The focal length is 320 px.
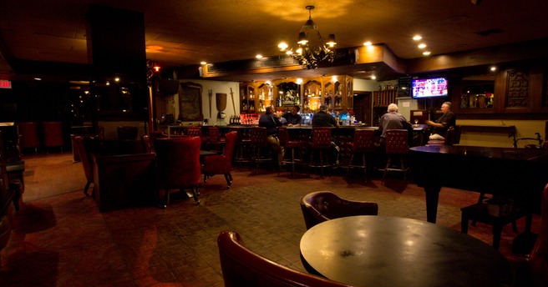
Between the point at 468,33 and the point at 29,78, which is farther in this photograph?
the point at 29,78

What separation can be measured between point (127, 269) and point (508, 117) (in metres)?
9.83

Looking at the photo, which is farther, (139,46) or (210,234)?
(139,46)

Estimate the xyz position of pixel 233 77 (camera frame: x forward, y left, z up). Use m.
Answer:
(10.94, 1.37, 2.26)

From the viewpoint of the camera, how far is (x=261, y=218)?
4445 mm

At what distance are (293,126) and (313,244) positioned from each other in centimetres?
666

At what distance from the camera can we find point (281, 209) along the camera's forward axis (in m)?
4.82

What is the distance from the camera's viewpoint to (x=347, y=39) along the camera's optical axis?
7349mm

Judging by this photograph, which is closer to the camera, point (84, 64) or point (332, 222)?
point (332, 222)

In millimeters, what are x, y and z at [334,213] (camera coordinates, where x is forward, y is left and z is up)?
(2580, -493, -568)

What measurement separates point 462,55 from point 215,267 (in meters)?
8.87

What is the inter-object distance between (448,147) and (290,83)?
8020 millimetres

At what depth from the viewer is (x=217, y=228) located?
4.08 m

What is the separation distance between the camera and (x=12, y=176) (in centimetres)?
594

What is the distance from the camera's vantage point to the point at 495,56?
8.15m

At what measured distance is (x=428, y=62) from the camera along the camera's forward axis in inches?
372

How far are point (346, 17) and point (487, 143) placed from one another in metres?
6.34

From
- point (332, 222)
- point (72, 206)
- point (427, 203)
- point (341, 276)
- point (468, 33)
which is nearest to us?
point (341, 276)

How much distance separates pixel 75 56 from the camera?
9139mm

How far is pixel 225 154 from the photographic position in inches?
244

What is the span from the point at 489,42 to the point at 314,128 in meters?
4.92

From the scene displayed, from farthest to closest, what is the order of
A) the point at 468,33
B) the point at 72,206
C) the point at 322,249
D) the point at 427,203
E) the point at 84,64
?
the point at 84,64 > the point at 468,33 > the point at 72,206 > the point at 427,203 > the point at 322,249

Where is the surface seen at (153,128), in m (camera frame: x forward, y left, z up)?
(11.40, 4.27, 0.54)
